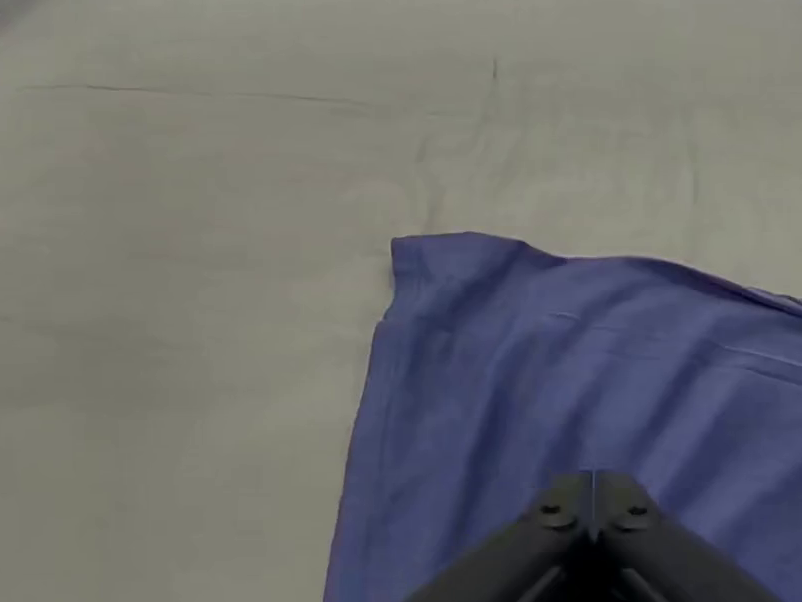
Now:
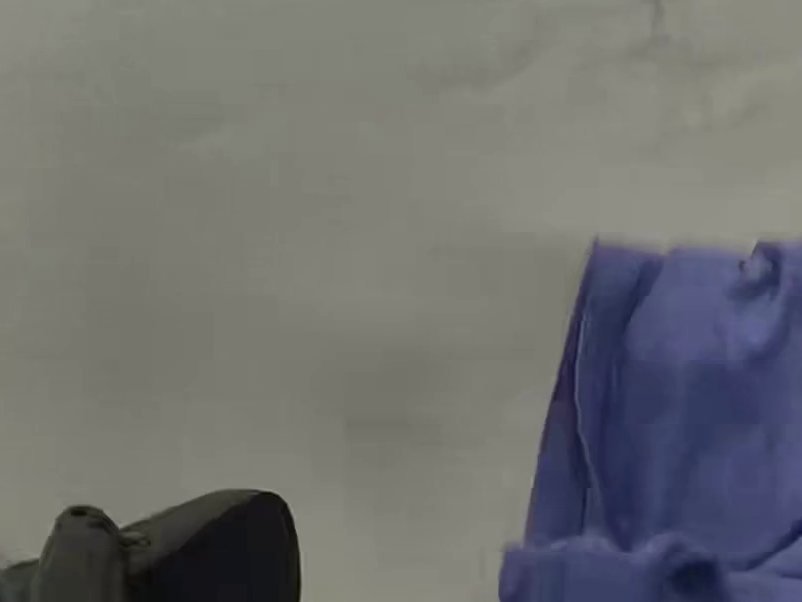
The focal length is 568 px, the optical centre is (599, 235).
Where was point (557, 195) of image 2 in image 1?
[300, 554]
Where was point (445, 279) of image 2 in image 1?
out of view
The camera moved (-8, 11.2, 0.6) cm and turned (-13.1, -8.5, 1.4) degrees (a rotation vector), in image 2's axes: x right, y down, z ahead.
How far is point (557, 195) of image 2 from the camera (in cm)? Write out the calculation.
Match in image 1: (300, 554)
Lens distortion: too large to triangulate
Depth by eye ≈ 24.9 cm
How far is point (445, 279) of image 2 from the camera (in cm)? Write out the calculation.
Match in image 1: out of view, so can't triangulate
Depth by eye ≈ 22.6 cm
